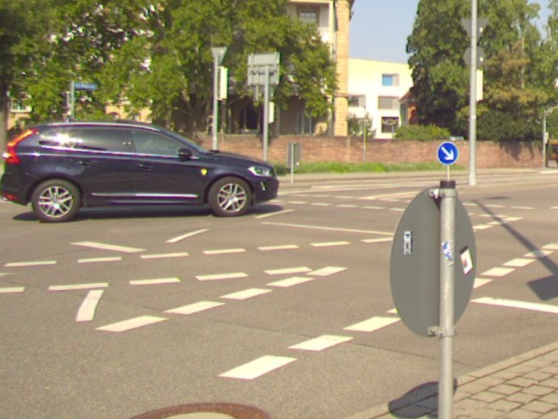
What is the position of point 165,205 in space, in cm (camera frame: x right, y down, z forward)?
(-184, -11, 1554)

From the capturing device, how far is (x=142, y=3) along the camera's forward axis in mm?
60637

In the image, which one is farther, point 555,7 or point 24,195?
point 555,7

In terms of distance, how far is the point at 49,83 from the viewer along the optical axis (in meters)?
63.5

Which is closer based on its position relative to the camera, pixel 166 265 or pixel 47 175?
pixel 166 265

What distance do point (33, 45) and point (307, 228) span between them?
36617mm

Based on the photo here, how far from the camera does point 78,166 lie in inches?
604

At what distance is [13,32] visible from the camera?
47251 mm

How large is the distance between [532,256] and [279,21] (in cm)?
6210

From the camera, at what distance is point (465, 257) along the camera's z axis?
33.9 ft

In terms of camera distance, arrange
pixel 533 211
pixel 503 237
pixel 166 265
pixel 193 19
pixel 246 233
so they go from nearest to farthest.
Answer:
pixel 166 265 < pixel 503 237 < pixel 246 233 < pixel 533 211 < pixel 193 19

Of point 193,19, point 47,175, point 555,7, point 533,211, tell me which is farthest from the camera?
point 555,7

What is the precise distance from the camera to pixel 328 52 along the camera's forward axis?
2689 inches

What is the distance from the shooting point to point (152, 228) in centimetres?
1486

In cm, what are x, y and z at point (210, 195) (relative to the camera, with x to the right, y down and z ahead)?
(-112, -25, 1565)

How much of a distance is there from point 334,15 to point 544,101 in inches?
824

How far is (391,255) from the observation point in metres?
10.7

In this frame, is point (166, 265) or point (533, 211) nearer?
point (166, 265)

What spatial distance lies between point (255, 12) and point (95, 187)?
1888 inches

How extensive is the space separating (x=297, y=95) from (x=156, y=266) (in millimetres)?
65501

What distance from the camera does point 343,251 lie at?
11108mm

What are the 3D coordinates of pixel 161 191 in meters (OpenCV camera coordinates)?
(-1.93, -0.32, 15.64)

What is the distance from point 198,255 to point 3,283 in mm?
2389
